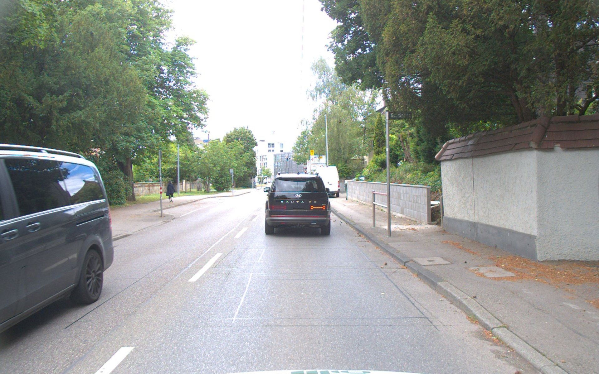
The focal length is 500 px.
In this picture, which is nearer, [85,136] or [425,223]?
[425,223]

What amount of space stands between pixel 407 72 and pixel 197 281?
488cm

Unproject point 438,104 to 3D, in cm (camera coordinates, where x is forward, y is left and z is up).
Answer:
(1093, -291, 164)

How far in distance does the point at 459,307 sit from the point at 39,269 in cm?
457

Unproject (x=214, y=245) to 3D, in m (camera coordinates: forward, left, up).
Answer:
(11.28, 2.02, -1.31)

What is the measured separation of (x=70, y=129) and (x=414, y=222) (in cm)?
1430

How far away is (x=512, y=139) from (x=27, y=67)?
18.9 m

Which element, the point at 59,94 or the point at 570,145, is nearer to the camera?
the point at 570,145

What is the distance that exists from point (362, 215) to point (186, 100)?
25551mm

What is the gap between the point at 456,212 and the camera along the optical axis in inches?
491

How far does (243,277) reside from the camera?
7.63 meters

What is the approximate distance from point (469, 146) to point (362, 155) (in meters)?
51.8

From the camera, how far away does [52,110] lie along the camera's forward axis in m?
20.0

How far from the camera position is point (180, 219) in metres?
20.8

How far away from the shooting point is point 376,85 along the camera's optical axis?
18975 mm

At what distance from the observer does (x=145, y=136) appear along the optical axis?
3128cm

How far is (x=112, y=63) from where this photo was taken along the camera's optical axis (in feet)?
76.5

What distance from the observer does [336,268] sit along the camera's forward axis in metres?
8.49

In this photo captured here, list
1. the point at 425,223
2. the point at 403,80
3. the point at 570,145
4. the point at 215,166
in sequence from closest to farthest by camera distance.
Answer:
1. the point at 570,145
2. the point at 403,80
3. the point at 425,223
4. the point at 215,166

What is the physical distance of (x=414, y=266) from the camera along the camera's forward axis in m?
8.56

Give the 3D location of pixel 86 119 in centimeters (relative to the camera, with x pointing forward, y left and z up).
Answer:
(2031, 879, 249)

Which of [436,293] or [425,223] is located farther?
[425,223]

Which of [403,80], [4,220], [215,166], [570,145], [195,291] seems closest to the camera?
[4,220]
